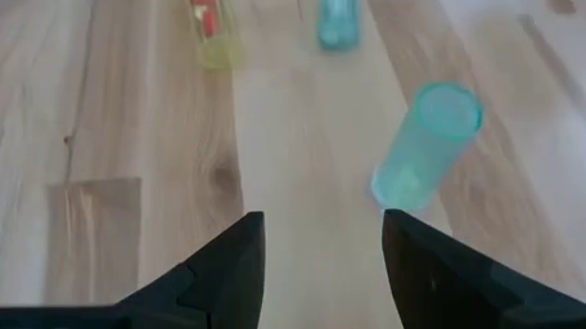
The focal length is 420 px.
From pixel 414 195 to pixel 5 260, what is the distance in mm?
165

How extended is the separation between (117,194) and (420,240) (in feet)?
0.454

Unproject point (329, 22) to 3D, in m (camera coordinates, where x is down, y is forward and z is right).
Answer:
(-0.077, 0.226, 0.020)

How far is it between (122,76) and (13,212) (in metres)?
0.083

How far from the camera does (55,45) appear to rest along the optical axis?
22.3 centimetres

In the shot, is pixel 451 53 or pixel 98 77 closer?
pixel 98 77

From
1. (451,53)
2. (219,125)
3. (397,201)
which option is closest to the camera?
(397,201)

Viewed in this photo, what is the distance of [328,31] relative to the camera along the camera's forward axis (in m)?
0.224

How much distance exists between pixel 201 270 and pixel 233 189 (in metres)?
0.112

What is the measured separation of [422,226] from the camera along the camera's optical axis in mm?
94

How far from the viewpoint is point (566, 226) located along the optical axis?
18.3 centimetres

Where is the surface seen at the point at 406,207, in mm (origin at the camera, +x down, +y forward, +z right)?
(19, 181, 49)

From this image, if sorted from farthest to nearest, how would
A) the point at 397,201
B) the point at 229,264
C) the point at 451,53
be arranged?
the point at 451,53 → the point at 397,201 → the point at 229,264

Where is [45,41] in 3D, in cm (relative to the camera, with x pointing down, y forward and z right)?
(-6.7, 22.4, -13.5)

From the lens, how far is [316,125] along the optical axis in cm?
20.4

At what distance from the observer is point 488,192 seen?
18.9cm

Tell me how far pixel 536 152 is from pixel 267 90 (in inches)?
5.36

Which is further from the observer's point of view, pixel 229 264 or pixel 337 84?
pixel 337 84

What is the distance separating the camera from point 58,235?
0.552ft

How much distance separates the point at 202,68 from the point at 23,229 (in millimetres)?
111

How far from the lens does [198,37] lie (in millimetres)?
231

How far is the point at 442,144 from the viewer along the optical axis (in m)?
0.139

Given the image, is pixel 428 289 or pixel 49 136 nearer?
pixel 428 289
